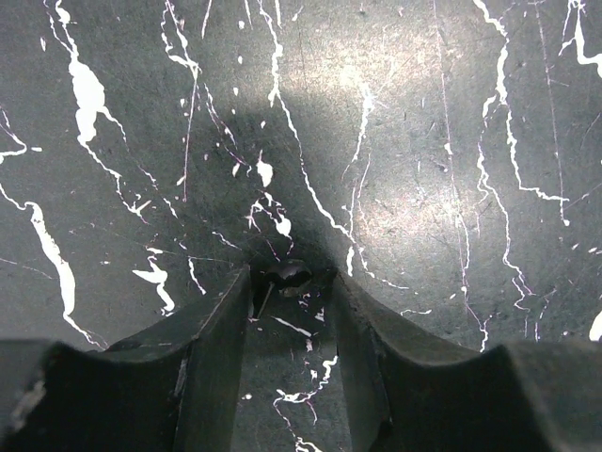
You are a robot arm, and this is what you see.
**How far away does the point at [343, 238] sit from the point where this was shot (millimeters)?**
147mm

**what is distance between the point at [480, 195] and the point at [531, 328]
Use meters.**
0.066m

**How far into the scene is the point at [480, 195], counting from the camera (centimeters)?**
14.3cm

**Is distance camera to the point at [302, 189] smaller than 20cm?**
yes

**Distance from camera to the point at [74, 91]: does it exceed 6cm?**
yes

